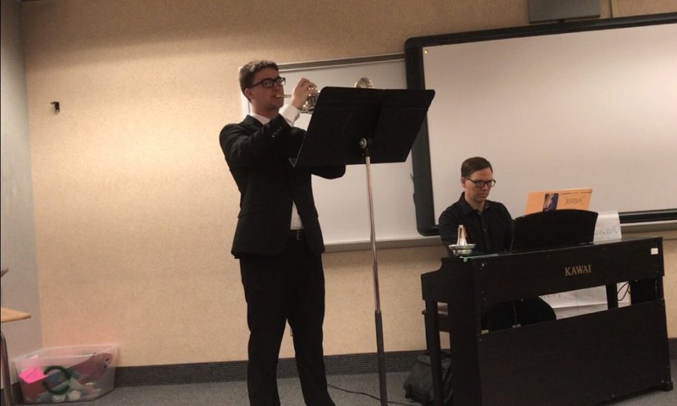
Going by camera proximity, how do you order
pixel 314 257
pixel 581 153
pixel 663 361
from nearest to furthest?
pixel 314 257, pixel 663 361, pixel 581 153

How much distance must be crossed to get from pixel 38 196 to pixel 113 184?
0.52 m

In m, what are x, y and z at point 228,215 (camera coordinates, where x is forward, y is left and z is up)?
(3.69, 0.72, -0.08)

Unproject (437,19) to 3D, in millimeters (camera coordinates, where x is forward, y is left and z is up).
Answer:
(3645, -641, 1190)

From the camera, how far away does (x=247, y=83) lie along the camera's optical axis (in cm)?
220

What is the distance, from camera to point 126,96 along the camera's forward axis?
3.76m

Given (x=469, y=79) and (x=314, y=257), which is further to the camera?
(x=469, y=79)

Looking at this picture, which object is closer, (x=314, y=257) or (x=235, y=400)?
(x=314, y=257)

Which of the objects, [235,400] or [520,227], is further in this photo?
[235,400]

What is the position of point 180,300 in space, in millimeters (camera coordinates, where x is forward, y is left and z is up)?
(3684, 1037, -641)

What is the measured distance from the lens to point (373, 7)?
12.0ft

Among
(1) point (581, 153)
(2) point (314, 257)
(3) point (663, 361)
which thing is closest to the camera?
(2) point (314, 257)

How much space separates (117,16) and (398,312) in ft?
8.85

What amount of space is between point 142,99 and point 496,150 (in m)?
2.34

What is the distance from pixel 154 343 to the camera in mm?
3678

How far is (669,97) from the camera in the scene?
11.5ft

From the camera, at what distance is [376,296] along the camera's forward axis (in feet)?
6.40

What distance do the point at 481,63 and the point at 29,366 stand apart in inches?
132

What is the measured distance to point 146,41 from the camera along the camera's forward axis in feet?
12.3

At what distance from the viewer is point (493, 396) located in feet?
7.37

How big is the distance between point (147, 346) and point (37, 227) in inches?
43.0

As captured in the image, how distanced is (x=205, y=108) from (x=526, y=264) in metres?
2.32

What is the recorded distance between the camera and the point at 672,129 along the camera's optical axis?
3496 mm
